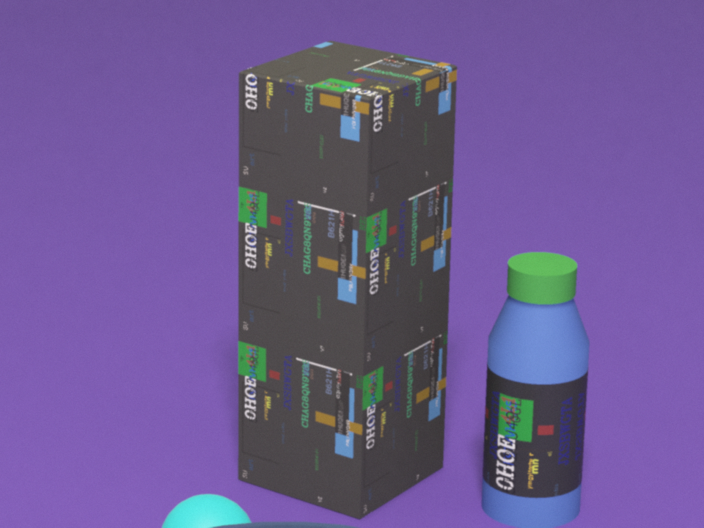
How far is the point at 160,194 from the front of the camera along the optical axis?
1452 millimetres

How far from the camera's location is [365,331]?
1.000 meters

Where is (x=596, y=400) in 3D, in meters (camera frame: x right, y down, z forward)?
(0.122, 0.068, 1.161)

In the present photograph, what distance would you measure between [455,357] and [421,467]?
6.05 inches

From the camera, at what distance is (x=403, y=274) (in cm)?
101.6

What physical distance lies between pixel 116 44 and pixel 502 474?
2.788 feet

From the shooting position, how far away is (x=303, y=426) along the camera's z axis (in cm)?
103.4

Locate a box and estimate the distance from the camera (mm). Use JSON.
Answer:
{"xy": [344, 273], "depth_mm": 996}

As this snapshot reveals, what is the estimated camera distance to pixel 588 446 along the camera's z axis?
1.109 metres

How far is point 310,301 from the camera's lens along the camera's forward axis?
1.012 m

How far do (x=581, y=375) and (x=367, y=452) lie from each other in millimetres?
100

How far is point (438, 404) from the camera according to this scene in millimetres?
1066

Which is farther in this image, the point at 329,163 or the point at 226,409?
the point at 226,409

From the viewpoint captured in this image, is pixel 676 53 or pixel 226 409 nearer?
pixel 226 409

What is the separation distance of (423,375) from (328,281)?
0.248 feet

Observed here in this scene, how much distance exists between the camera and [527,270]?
998mm

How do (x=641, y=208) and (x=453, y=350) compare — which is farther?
(x=641, y=208)

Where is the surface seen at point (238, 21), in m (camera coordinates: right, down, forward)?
(-0.091, -0.194, 1.866)
